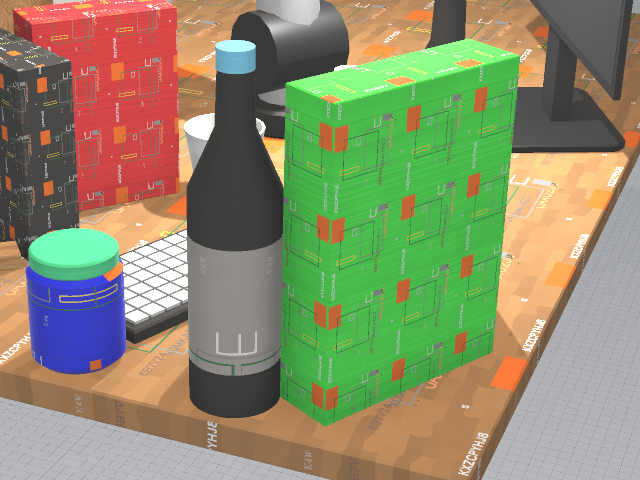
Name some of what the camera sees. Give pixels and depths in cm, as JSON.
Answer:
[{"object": "jar", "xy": [76, 301], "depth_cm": 112.5}]

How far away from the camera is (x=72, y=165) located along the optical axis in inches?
52.83

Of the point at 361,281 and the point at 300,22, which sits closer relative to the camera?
the point at 361,281

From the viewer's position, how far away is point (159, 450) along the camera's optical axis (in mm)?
2513

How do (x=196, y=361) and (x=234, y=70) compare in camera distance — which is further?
(x=196, y=361)

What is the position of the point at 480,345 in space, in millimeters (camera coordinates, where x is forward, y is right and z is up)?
(1198, 141, -93)

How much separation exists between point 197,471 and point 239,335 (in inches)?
56.41

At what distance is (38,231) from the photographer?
134.2cm

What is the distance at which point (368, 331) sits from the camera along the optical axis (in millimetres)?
1092

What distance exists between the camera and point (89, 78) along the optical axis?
4.625 ft

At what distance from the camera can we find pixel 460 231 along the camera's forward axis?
1125mm

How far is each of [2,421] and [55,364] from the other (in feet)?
4.93

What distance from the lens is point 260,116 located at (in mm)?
1669

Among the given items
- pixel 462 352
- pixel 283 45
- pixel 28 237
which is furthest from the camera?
pixel 283 45

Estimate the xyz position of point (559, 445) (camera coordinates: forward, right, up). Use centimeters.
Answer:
(256.5, 45.0, -38.6)

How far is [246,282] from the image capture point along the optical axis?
1.05 metres

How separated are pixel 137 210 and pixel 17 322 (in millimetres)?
267

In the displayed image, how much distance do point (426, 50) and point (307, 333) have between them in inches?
9.74
